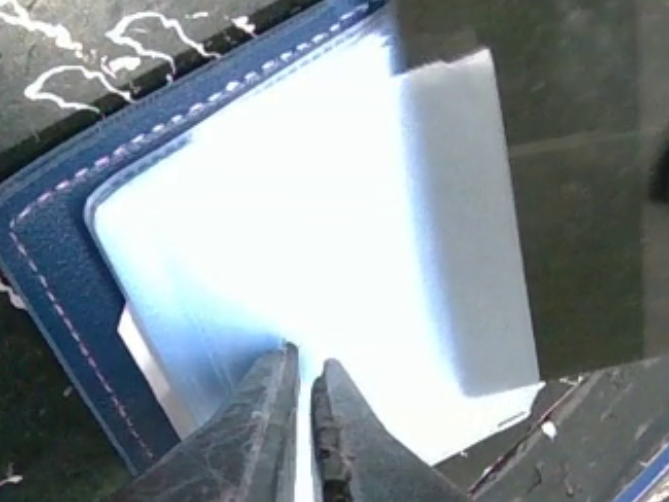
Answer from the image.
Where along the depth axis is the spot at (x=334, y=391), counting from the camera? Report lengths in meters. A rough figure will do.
0.12
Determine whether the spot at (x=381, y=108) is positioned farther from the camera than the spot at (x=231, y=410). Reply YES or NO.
YES
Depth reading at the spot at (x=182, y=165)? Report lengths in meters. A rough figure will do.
0.12
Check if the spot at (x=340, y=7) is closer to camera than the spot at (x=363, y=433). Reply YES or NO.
NO
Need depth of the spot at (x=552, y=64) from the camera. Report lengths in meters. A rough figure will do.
0.13
